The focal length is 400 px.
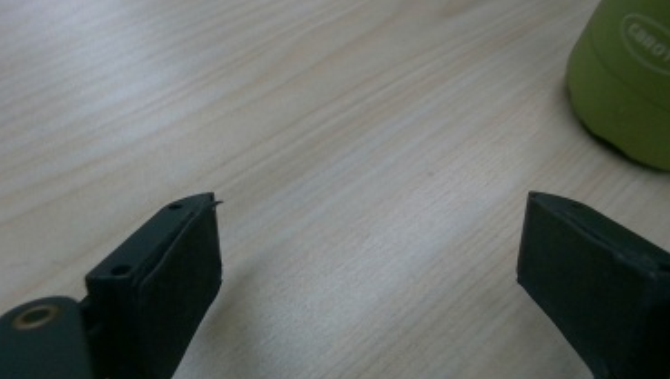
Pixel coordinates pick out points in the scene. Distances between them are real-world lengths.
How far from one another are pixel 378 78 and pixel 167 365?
0.409 ft

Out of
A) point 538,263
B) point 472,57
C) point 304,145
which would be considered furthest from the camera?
point 472,57

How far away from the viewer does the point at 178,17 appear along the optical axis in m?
0.178

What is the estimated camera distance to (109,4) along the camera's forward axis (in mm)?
184

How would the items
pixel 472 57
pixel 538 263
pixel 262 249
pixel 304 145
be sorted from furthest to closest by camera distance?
pixel 472 57 → pixel 304 145 → pixel 262 249 → pixel 538 263

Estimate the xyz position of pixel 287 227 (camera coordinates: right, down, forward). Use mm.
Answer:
(-15, 12, 123)

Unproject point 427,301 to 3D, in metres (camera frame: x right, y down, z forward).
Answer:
(0.026, 0.032, 0.110)

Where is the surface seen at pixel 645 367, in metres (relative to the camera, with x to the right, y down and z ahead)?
(0.050, 0.029, 0.063)

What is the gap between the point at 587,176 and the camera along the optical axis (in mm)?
132

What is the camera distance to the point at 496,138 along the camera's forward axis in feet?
0.463

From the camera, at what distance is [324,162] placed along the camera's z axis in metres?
0.136

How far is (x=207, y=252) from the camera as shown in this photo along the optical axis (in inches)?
3.41

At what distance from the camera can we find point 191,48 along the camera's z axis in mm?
167

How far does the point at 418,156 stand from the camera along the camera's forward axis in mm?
137

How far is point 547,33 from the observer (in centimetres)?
17.2

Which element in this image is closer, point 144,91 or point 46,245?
point 46,245

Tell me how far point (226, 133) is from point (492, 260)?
0.099 metres

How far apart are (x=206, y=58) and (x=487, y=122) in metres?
0.115

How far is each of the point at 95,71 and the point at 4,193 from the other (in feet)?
0.193

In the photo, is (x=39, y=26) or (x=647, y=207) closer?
(x=647, y=207)

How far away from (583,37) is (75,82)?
0.630ft

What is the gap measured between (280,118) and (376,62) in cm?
4.9

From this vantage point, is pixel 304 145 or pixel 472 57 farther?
pixel 472 57
